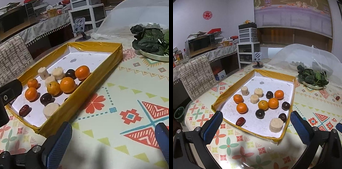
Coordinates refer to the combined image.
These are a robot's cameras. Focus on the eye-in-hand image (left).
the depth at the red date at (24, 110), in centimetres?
26.1 cm
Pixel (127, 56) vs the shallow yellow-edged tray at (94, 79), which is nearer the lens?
the shallow yellow-edged tray at (94, 79)
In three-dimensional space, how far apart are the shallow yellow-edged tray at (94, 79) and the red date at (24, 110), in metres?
0.174 m
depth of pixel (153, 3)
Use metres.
0.416 m
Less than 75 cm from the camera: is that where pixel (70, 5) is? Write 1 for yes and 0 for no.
0
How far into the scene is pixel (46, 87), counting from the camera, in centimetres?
32.7 cm
